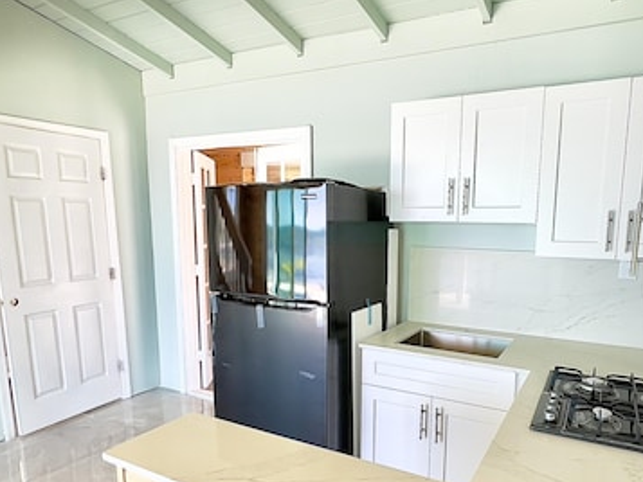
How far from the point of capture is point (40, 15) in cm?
340

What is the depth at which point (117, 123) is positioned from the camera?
3.81m

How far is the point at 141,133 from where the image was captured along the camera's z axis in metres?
3.97

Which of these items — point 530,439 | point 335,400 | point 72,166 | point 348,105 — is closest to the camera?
point 530,439

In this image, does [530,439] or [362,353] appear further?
[362,353]

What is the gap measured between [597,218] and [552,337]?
74 cm

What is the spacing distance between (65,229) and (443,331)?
8.66 ft

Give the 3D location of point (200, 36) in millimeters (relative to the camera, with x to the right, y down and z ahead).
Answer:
(-708, -1227, 3210)

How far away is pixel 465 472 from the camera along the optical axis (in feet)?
6.66

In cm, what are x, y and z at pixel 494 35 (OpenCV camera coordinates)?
(91, -104, 247)

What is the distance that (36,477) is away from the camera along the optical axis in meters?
2.72

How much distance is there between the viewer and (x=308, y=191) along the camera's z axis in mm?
2259

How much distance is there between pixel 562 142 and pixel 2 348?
11.3 feet

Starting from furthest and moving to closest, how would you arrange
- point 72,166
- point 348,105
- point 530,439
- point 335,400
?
1. point 72,166
2. point 348,105
3. point 335,400
4. point 530,439

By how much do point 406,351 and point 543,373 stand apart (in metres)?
0.66

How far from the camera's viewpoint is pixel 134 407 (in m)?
3.67

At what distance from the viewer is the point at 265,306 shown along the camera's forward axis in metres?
2.46

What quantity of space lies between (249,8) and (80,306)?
230cm

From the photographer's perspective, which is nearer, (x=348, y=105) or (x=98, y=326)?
(x=348, y=105)

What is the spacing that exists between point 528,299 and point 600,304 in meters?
0.36

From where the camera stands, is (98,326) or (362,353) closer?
(362,353)

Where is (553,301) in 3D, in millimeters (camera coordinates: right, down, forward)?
(1238, 324, 2330)

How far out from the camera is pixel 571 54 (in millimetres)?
2268
